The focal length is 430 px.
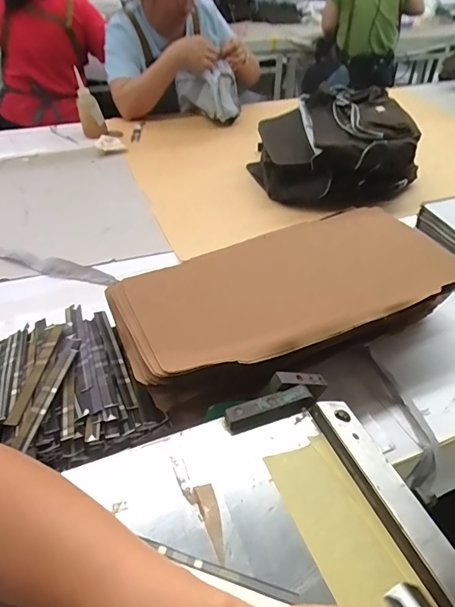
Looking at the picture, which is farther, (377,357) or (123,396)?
(377,357)

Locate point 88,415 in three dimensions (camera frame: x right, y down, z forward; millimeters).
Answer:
(-149, 120, 460)

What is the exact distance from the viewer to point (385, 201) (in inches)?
37.90

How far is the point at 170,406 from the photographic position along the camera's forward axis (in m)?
0.480

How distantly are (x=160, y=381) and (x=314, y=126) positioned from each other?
2.404 ft

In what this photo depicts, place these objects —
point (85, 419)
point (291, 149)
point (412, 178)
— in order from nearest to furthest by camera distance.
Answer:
point (85, 419)
point (291, 149)
point (412, 178)

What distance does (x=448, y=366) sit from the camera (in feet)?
1.960

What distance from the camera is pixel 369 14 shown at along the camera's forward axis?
1.898 metres

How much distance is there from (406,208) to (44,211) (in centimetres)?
77.1

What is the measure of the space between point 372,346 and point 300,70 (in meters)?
2.272

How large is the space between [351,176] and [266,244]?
14.75 inches

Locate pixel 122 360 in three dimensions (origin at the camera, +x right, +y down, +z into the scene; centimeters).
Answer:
(-12.6, 6.8, 51.6)

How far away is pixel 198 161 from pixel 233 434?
816 mm

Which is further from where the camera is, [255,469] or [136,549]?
[255,469]

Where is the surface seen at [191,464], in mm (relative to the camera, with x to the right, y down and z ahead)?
(-29, 133, 354)

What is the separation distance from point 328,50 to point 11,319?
214.5 cm

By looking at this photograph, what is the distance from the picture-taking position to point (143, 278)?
0.548 m

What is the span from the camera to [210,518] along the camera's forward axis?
1.059 feet

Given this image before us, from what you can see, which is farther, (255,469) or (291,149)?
(291,149)

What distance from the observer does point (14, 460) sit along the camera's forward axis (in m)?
0.291

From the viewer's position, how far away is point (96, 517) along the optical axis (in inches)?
10.47

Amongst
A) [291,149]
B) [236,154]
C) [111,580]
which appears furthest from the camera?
[236,154]

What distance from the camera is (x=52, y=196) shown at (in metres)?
0.888
